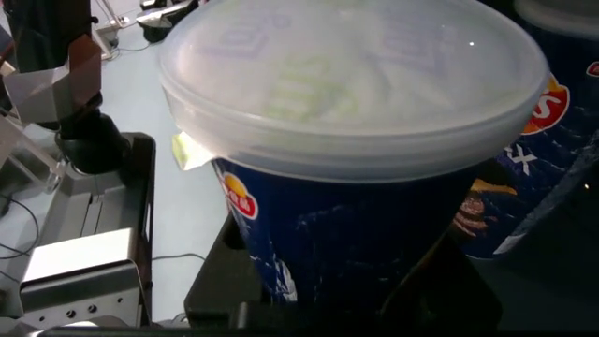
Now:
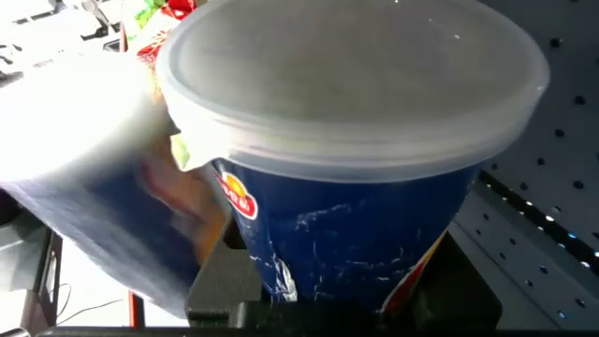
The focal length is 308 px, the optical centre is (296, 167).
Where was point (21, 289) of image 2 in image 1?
[125, 228]
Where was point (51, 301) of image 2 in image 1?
[148, 241]
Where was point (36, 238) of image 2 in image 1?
[136, 185]
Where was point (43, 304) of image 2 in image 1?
[144, 243]
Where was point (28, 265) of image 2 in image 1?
[131, 207]
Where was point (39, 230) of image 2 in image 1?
[138, 178]
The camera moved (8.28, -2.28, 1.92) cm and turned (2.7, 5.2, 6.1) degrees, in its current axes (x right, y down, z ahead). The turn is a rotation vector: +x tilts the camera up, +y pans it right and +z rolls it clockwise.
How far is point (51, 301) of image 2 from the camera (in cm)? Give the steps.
In image 1: (148, 241)
Lens distortion: small
Without the rotation = (148, 241) rotated by (-2.7, -5.2, -6.1) degrees = (120, 279)
Shift in x = 120 − 51 = 69 px
Pixels from centre = 120 − 296 = -176 px
Depth = (focal length × move right − pixels from centre × move ahead) ÷ shift = (308 × 8.28 − (-176) × 1.92) ÷ 69 = (2550.24 − (-337.92)) ÷ 69 = 2888.16 ÷ 69 = 41.9 cm
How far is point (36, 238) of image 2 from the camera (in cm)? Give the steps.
In image 1: (136, 185)
Lens distortion: small
Without the rotation = (136, 185) rotated by (-2.7, -5.2, -6.1) degrees = (102, 220)
Shift in x = 102 − 36 = 66 px
Pixels from centre = 102 − 296 = -194 px
Depth = (focal length × move right − pixels from centre × move ahead) ÷ shift = (308 × 8.28 − (-194) × 1.92) ÷ 66 = (2550.24 − (-372.48)) ÷ 66 = 2922.72 ÷ 66 = 44.3 cm
